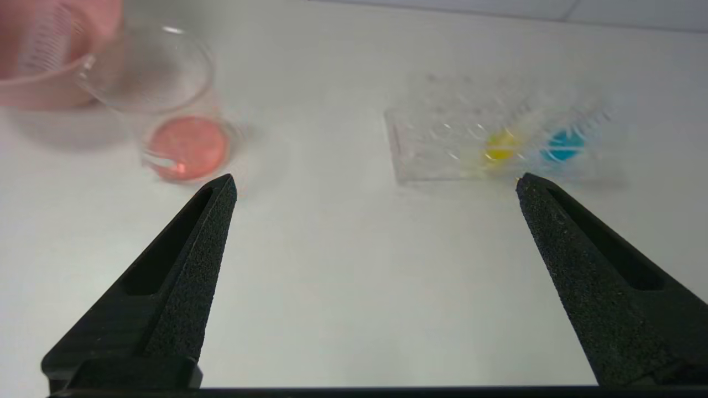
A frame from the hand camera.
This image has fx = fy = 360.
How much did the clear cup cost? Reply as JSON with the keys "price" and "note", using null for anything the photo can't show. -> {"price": null, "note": "The photo does not show what the cup cost."}
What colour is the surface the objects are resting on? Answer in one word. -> White
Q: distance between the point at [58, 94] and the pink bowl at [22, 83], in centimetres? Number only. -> 2.6
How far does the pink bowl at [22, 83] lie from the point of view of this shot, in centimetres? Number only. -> 24.8
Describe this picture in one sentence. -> Two black gripper fingers reach over a white surface holding a clear cup with something pinkish-red at the bottom, part of a pink container, and a clear rack with a yellow and a blue spot in it.
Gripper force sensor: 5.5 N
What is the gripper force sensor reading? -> It reads 5.5 N.
